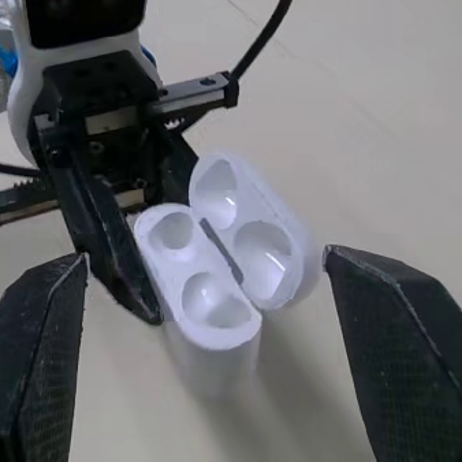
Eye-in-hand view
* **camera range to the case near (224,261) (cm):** 13.2
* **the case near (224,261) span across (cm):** 4.0
